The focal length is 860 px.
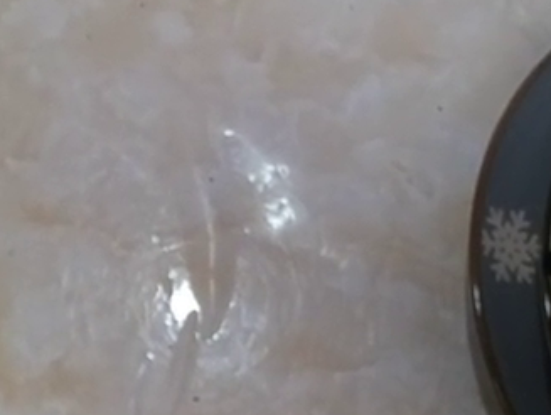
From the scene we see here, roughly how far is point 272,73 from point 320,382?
0.11 metres

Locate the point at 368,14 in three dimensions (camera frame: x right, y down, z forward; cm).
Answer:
(3.5, -7.2, 31.6)

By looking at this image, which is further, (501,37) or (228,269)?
(501,37)

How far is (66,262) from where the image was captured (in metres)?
0.28

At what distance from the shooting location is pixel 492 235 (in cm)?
26.5

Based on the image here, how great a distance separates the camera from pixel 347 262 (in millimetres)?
284

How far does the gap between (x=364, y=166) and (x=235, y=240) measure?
0.05 metres

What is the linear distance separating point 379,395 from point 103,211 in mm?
111

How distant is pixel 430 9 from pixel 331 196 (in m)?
0.09

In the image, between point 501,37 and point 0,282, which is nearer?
point 0,282

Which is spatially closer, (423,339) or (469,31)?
(423,339)

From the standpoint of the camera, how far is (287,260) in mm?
284

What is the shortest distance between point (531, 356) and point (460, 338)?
0.093 feet

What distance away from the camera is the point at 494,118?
0.991 feet

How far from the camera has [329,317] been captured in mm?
278

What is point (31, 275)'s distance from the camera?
0.28 meters

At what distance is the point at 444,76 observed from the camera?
30.7 centimetres

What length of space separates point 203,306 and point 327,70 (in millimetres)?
97

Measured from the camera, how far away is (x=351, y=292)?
28.1 cm

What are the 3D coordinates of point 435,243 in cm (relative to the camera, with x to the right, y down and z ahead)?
(5.4, 1.2, 28.6)

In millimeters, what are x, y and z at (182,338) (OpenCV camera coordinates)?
(-30, 42, 276)
